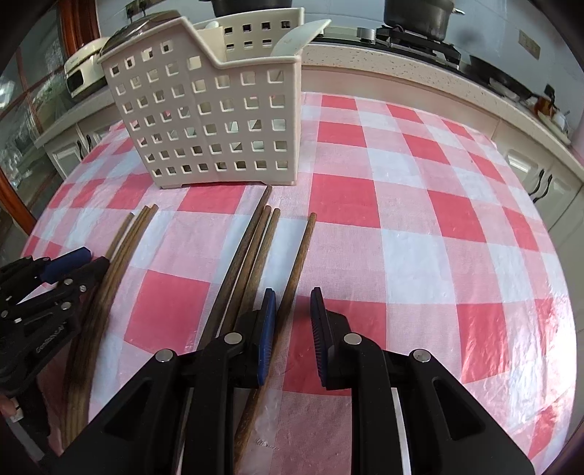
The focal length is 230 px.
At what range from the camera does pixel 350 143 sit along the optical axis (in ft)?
0.753

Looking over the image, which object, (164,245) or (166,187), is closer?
(164,245)

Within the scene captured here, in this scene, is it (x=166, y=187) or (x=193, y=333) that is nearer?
(x=193, y=333)

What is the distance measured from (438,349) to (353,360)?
0.082m

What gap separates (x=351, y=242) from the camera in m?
0.154

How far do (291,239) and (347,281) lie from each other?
0.157 feet

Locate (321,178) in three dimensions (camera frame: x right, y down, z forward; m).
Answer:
(0.025, -0.056, 0.193)

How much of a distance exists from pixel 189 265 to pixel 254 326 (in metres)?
0.084

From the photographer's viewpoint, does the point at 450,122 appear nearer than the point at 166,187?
No

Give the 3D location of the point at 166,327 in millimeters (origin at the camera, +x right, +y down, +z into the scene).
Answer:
(-82, 55, 120)

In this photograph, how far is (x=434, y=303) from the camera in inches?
4.92

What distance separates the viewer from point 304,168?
20.2 centimetres

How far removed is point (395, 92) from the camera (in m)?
0.304

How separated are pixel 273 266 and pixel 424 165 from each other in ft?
0.650

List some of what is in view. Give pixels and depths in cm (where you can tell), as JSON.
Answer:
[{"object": "white utensil", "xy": [299, 37]}, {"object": "beige perforated utensil basket", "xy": [207, 109], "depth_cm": 12.9}, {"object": "single chopstick", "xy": [299, 255], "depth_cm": 14.8}, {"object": "kitchen counter", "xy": [401, 69], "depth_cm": 25.5}]

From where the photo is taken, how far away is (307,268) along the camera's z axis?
14.4 centimetres

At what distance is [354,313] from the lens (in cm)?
12.6

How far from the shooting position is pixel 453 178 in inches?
7.89
